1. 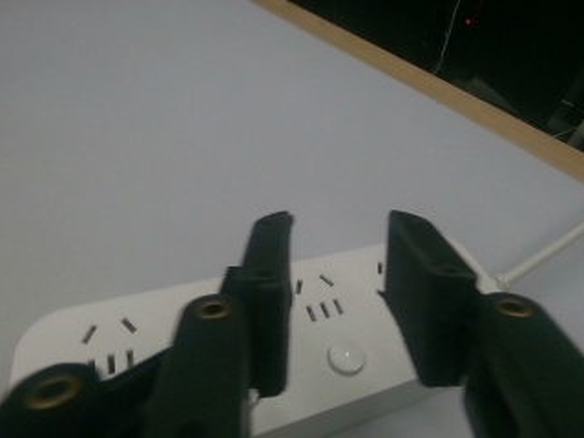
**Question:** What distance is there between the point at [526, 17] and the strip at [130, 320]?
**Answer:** 179.3 centimeters

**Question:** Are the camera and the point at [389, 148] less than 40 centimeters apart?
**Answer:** Yes

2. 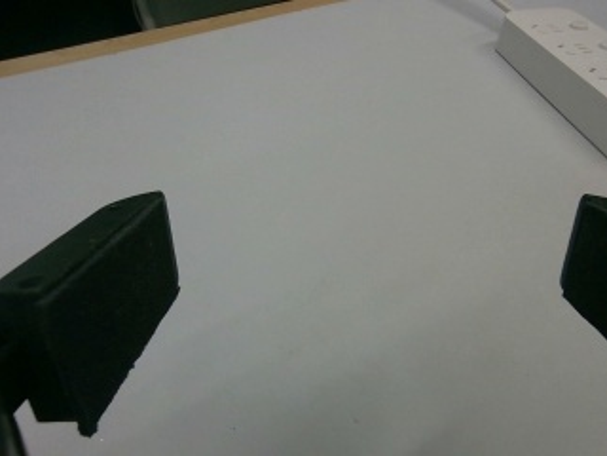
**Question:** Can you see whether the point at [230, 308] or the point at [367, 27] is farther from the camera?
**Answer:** The point at [367, 27]

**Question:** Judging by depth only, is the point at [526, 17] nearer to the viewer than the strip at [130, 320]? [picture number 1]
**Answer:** No

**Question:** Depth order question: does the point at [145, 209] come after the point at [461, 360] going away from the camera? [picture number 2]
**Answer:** No

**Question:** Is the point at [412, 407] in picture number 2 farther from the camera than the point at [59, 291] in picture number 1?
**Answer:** No

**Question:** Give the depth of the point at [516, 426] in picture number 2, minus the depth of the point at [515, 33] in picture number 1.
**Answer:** -136.1 centimeters

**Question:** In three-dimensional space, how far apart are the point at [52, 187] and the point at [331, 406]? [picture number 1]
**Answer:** 20.7 centimeters

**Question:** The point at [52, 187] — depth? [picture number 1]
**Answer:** 24.0 centimeters

